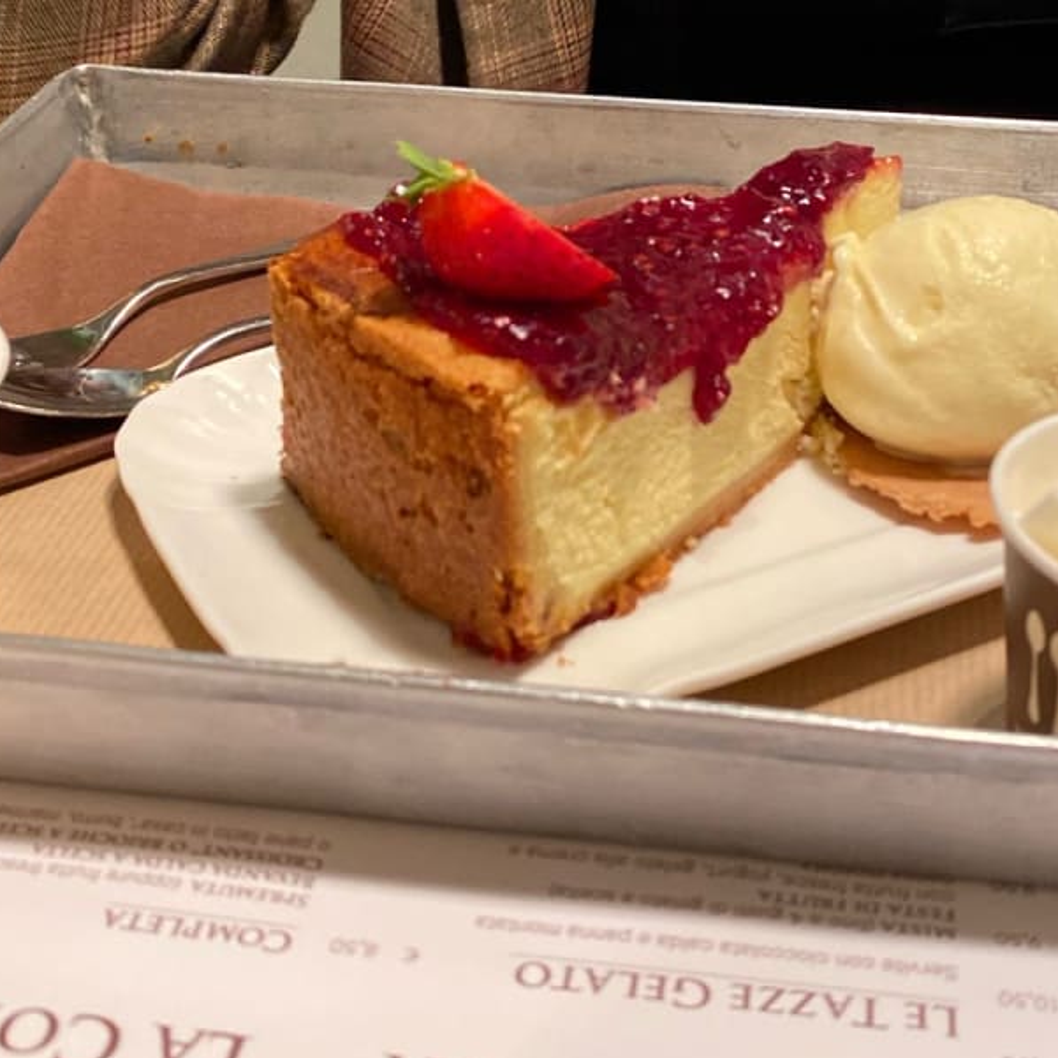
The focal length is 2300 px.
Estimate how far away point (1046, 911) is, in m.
0.35
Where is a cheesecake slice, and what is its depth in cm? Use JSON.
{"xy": [562, 398], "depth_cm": 38.9}
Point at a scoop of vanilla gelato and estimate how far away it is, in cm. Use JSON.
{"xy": [965, 326], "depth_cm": 43.4}
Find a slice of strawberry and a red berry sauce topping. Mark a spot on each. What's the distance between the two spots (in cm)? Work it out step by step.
Slice of strawberry: at (495, 238), depth ≈ 39.1 cm
Red berry sauce topping: at (657, 280), depth ≈ 41.9 cm
Gap across the image ≈ 2.9 cm
Depth gap = 41.9 − 39.1 = 2.8 cm
Distance = √(gap across the image² + depth gap²) = √(2.9² + 2.8²) = 4.0 cm
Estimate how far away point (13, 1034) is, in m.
0.33
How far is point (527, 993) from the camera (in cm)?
33.4
